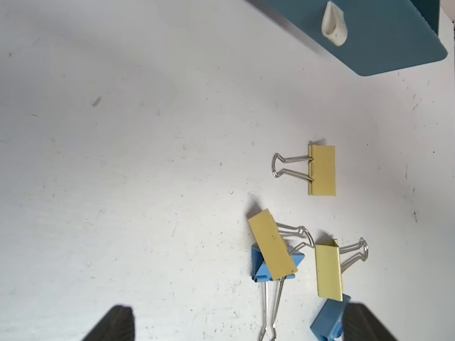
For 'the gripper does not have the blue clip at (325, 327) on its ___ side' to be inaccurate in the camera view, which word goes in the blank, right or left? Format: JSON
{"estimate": "right"}

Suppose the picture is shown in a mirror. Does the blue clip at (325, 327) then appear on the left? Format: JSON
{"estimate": "yes"}

